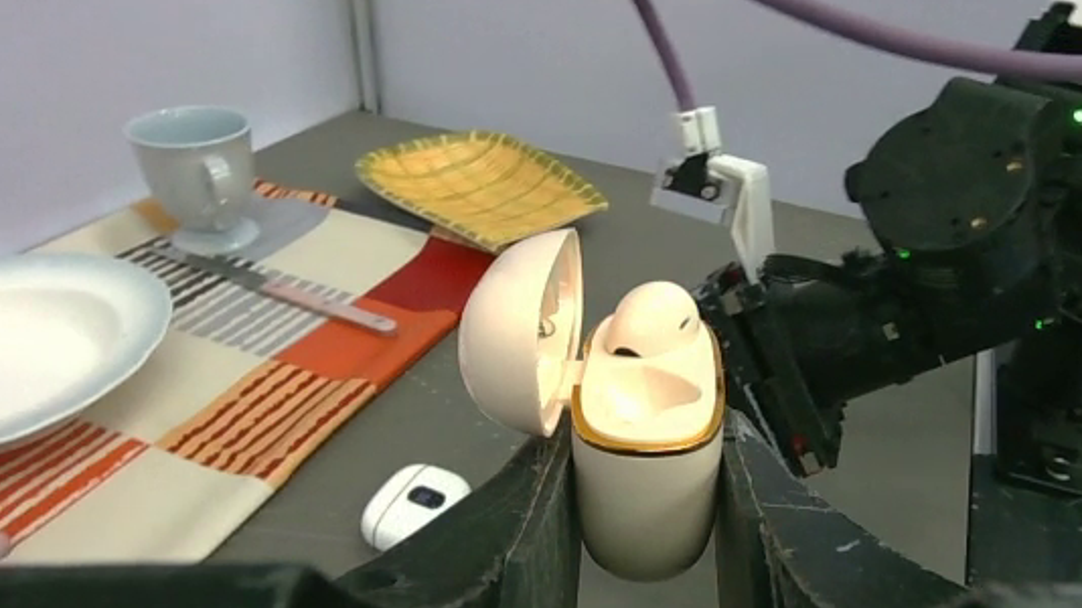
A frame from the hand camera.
Okay, the beige earbud versus the lid at (521,319): which one's closer to the camera?
Answer:
Out of the beige earbud and the lid at (521,319), closest to the camera is the lid.
Give the depth of the charging case relative to the camera. Report lengths in centimetres.
Answer:
Seen from the camera, the charging case lies at a depth of 12.2 cm.
How wide must the gripper open to fit around the beige earbud in centimetres?
Answer:
The beige earbud is roughly 1.5 cm across.
How far apart are the beige earbud at (657,317) and the charging case at (643,398) in real space, point to point in centimetres?
Answer:
The 3D distance between the beige earbud at (657,317) and the charging case at (643,398) comes to 1.7 cm.
